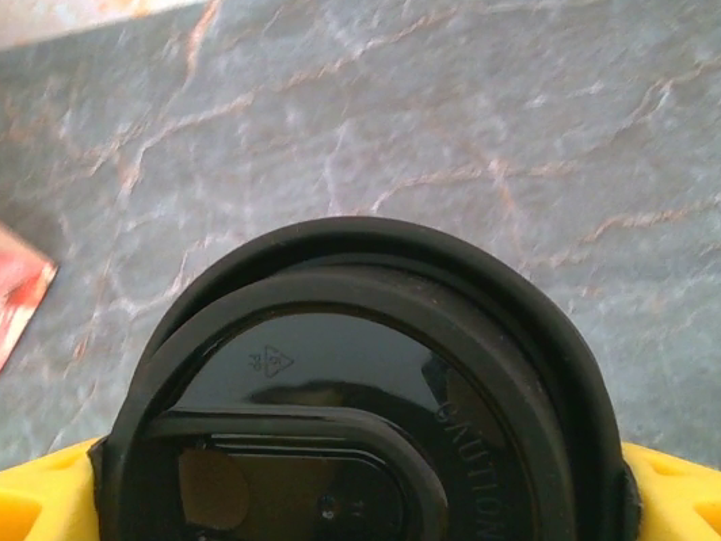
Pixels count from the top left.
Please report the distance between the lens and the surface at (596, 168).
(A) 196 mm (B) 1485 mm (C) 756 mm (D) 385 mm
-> (A)
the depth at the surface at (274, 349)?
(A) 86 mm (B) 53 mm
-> (A)
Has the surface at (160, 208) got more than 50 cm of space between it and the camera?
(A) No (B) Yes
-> (A)
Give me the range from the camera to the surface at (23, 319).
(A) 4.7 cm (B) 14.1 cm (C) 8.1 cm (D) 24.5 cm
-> (D)
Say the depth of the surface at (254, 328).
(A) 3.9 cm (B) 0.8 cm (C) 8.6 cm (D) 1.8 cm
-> (C)
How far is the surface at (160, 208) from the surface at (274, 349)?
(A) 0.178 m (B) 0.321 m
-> (A)
